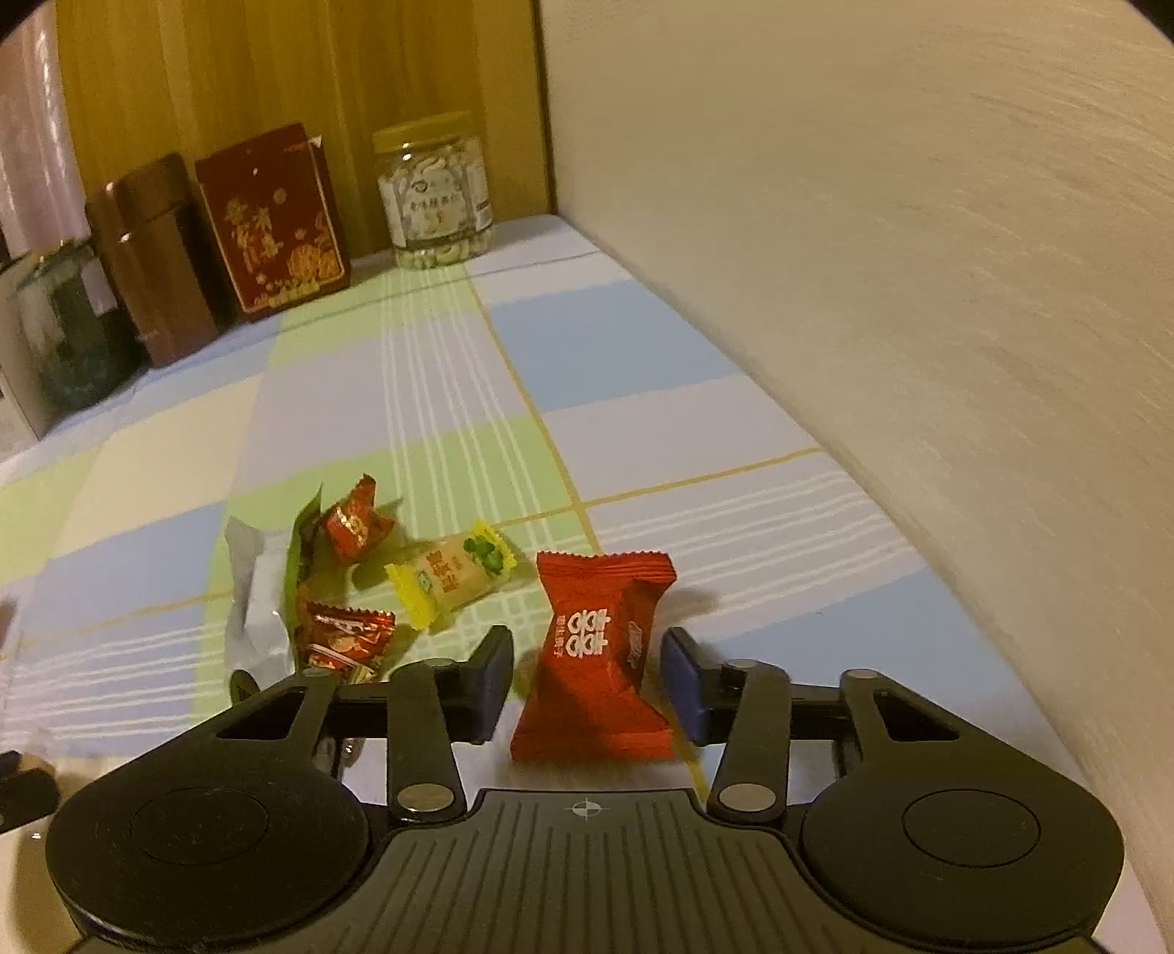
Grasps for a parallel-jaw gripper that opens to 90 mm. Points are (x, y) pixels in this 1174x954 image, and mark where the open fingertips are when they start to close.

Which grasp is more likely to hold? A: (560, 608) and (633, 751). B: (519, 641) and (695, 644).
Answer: B

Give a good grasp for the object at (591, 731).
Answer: [[511, 658], [682, 671]]

